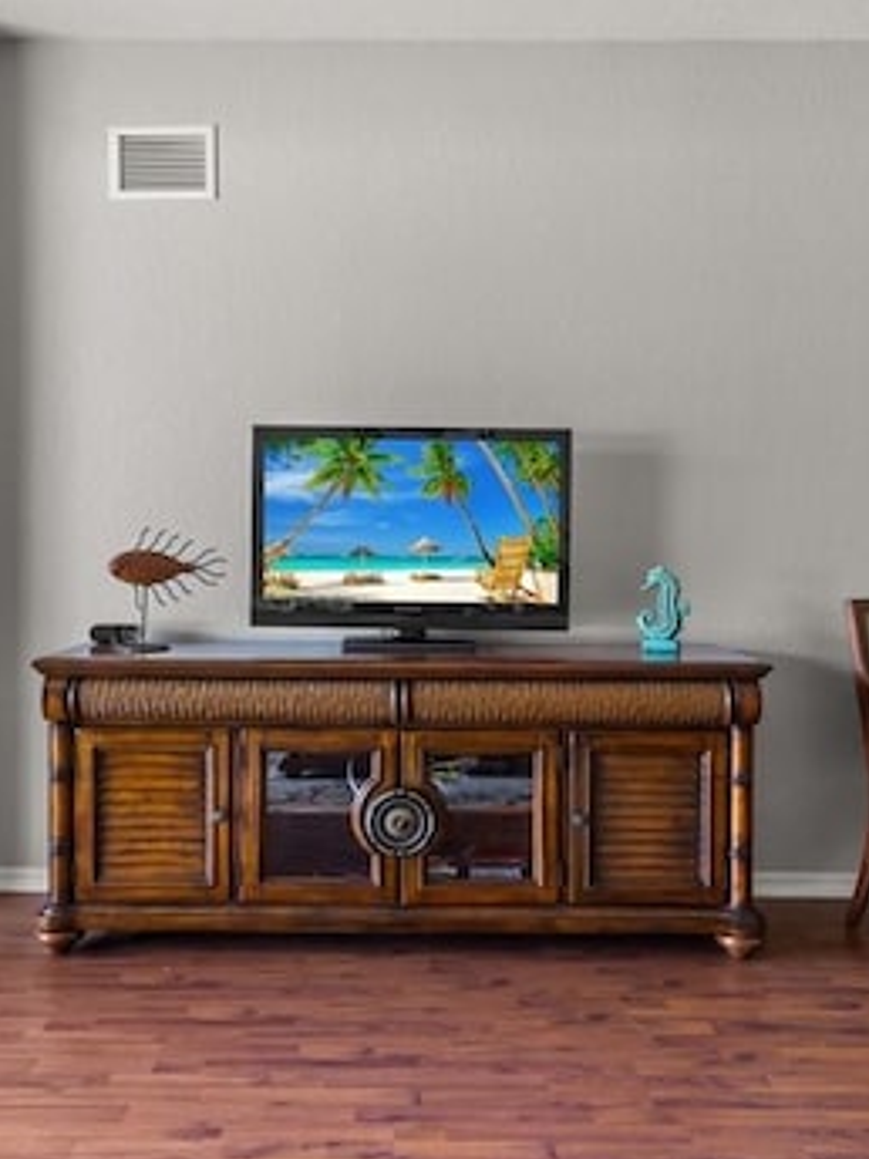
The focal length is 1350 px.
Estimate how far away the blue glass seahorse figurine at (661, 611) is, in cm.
374.8
